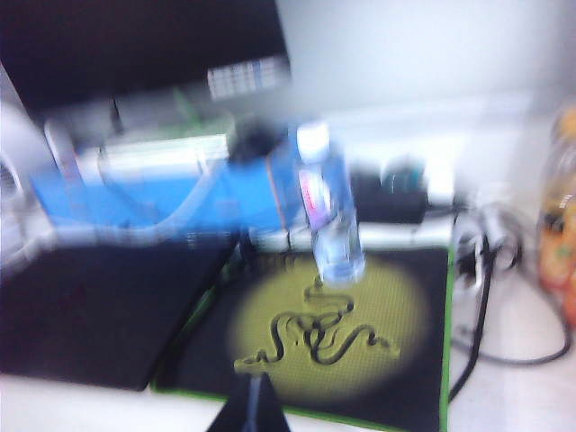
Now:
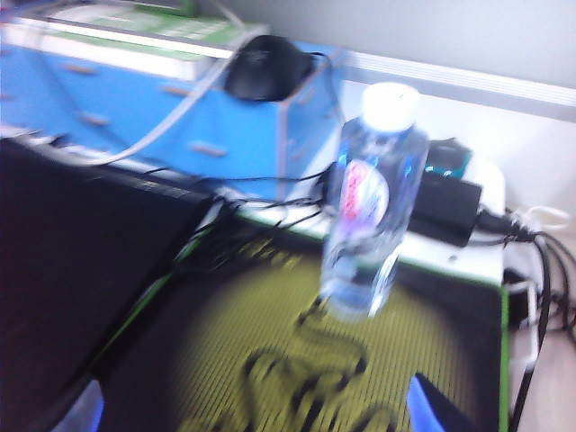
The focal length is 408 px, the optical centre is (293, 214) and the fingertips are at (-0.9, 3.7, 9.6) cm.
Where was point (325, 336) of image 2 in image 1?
[323, 297]
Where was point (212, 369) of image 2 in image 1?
[251, 330]
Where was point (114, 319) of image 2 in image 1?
[181, 317]
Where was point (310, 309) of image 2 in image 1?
[312, 285]
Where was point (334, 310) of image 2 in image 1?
[328, 282]
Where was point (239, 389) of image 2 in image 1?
[269, 337]
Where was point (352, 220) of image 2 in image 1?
[314, 213]
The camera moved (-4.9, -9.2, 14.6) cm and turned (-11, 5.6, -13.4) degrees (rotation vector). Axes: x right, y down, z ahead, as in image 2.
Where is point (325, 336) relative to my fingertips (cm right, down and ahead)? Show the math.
In image 1: (323, 297)
Lens distortion: small
Corrected for the turn = (323, 297) rotated by (11, -5.6, 13.4) degrees = (273, 218)
Shift in y = 218 - 336 = -118 px
Pixels from centre = 218 - 214 = 4 px
Depth = (focal length × move down - pixels from centre × move ahead) / shift = (408 × (-9.2) - 4 × 14.6) / (-118) = (-3753.6 - 58.4) / (-118) = -3812 / (-118) = 32.3 cm
Right of the camera = (x - centre x) × depth / focal length = (325 - 293) × 32.3 / 408 = 2.5 cm
Down from the camera = (y - centre y) × depth / focal length = (336 - 214) × 32.3 / 408 = 9.7 cm
Offset = (right, down, depth) - fingertips = (2.5, 9.7, 32.3) - (-0.9, 3.7, 9.6) = (3.4, 6.0, 22.7) cm
Is that point where the fingertips would close? no
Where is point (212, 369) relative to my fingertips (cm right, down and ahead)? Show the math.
In image 1: (251, 330)
Lens distortion: small
Corrected for the turn = (251, 330) rotated by (11, -5.6, 13.4) degrees = (196, 234)
Shift in y = 234 - 369 = -135 px
Pixels from centre = 234 - 214 = 20 px
Depth = (focal length × move down - pixels from centre × move ahead) / shift = (408 × (-9.2) - 20 × 14.6) / (-135) = (-3753.6 - 292) / (-135) = -4045.6 / (-135) = 30.0 cm
Right of the camera = (x - centre x) × depth / focal length = (212 - 293) × 30.0 / 408 = -6.0 cm
Down from the camera = (y - centre y) × depth / focal length = (369 - 214) × 30.0 / 408 = 11.4 cm
Offset = (right, down, depth) - fingertips = (-6.0, 11.4, 30.0) - (-0.9, 3.7, 9.6) = (-5.1, 7.7, 20.4) cm
Is that point where the fingertips would close? no
